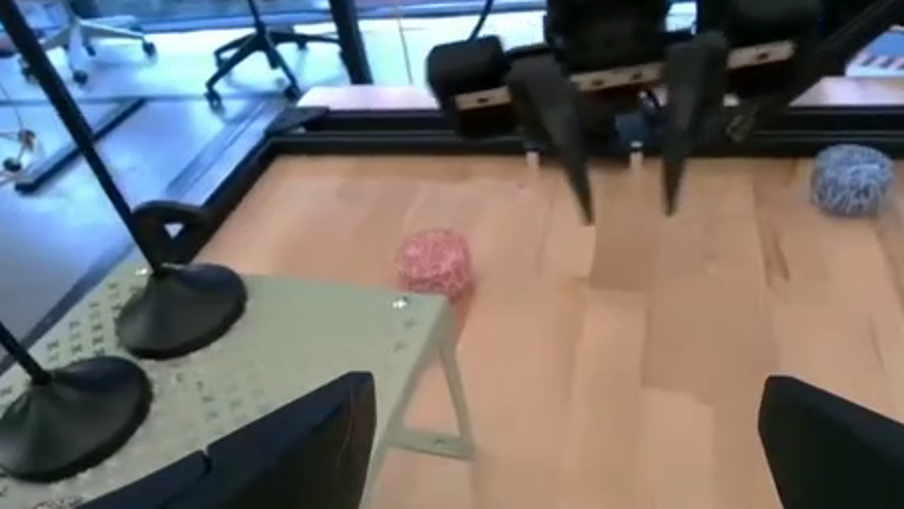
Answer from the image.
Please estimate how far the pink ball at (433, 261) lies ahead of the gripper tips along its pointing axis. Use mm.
Around 407 mm.
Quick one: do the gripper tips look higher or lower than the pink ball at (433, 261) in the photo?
Lower.
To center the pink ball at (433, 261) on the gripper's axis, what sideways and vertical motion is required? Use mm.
70 mm left / 104 mm down.
